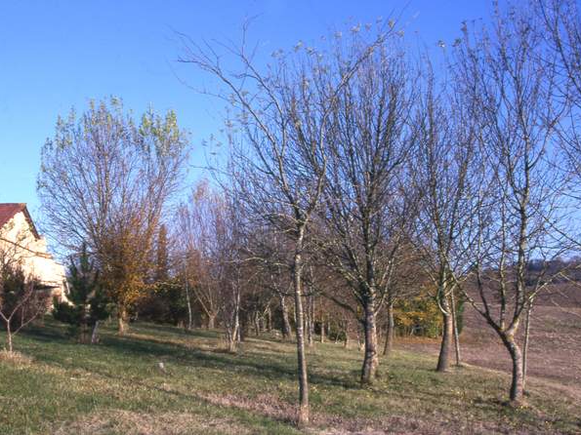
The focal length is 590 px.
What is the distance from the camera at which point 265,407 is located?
9560mm

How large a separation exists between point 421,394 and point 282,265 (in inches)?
173

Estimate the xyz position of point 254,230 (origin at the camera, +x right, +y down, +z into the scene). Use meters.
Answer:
(-0.79, 0.29, 12.96)

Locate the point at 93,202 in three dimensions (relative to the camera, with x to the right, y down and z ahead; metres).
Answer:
(-7.84, -0.60, 23.55)

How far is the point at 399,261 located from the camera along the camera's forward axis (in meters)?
13.1

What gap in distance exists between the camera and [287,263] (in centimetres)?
1077

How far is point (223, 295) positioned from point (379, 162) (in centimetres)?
1005

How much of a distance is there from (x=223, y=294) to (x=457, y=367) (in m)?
8.09

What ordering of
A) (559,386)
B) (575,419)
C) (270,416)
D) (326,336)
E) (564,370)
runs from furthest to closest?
(326,336), (564,370), (559,386), (575,419), (270,416)

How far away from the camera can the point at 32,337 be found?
742 inches

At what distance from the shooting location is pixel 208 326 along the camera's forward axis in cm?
3316

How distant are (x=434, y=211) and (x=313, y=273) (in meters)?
5.32

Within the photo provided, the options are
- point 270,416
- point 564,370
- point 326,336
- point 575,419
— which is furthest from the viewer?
point 326,336

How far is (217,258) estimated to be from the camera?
18690 mm

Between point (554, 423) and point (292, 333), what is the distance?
22.2m

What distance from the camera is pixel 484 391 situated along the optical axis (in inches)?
529

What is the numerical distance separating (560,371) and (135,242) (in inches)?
652

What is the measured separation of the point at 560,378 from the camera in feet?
62.4

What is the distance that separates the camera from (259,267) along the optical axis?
42.4 ft

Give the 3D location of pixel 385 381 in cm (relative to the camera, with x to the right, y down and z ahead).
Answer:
(212, 368, 1328)

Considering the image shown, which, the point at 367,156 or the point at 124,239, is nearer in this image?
the point at 367,156

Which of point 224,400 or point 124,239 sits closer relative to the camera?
point 224,400

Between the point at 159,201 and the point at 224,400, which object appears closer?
the point at 224,400
